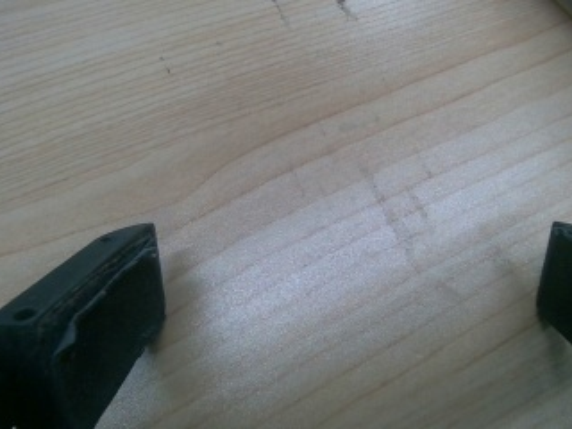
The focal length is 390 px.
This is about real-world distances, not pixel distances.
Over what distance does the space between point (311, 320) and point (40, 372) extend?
0.06 metres

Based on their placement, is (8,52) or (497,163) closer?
(497,163)

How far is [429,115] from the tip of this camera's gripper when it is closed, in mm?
47

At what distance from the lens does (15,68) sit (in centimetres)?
13.2

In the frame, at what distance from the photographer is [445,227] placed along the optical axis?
0.10 metres

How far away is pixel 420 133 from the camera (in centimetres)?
11.4

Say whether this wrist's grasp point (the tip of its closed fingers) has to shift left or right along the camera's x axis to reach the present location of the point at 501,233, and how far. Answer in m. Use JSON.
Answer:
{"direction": "right", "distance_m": 0.042}

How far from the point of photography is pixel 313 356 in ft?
0.31

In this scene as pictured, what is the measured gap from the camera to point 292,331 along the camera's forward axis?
96 mm

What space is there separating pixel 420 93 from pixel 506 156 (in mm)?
32

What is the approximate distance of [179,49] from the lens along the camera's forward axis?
131 millimetres

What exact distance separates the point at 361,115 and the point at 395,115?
0.01m

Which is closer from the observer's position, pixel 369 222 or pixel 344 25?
pixel 369 222

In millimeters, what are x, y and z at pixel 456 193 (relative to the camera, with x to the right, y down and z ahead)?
(48, -6, 106)

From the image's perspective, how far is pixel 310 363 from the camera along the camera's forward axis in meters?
0.09

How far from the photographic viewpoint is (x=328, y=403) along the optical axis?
0.295 feet

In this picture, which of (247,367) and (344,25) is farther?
(344,25)

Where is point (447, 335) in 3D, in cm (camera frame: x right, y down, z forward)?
(4.0, 3.0, 9.3)

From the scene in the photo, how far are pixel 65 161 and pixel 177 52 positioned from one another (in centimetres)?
5.0

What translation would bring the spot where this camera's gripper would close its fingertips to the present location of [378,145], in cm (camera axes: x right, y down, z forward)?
(1.1, -2.8, 0.0)

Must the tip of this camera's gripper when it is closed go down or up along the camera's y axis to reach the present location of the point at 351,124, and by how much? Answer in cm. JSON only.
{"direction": "up", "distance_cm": 3.5}

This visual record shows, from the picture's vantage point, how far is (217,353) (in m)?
0.10

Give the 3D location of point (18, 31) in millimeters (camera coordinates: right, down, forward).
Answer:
(-91, -63, 138)

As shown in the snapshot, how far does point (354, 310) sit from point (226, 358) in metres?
0.03

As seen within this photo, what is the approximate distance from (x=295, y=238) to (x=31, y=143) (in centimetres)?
8.6
